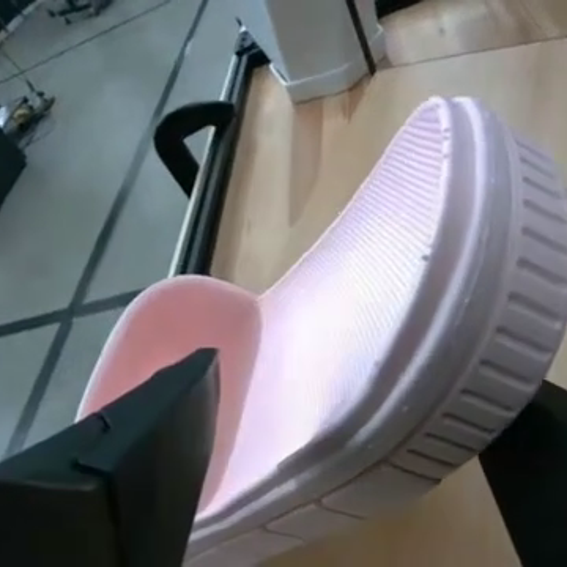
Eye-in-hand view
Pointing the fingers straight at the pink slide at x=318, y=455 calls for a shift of 8 mm to the left and 4 mm down.
